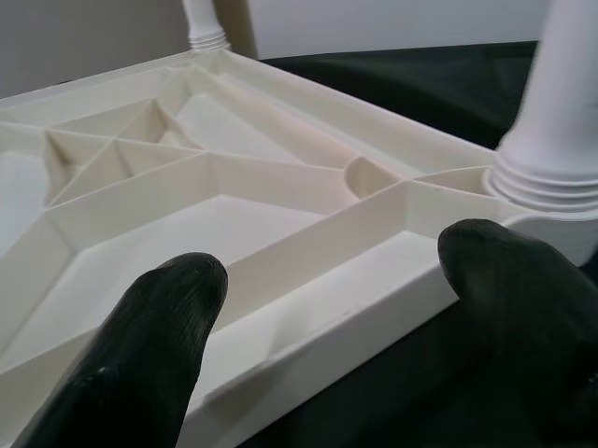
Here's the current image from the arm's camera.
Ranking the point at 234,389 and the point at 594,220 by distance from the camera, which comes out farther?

The point at 594,220

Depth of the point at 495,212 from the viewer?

0.147 m

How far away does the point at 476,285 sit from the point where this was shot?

0.082 m

